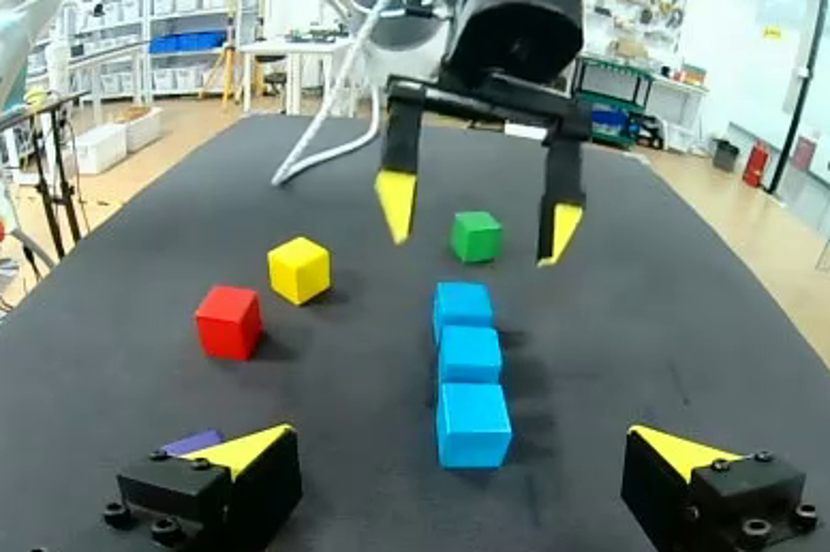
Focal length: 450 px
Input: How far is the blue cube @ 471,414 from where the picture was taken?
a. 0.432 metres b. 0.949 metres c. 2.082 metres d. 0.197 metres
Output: d.
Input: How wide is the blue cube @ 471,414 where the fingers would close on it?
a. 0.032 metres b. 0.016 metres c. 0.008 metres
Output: a.
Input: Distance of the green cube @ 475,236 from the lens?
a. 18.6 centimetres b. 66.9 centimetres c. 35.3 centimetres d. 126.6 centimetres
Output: c.
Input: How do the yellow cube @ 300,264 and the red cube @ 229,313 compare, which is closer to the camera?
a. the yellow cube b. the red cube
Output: b.
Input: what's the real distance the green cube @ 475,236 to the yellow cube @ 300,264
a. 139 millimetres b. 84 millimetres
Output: a.
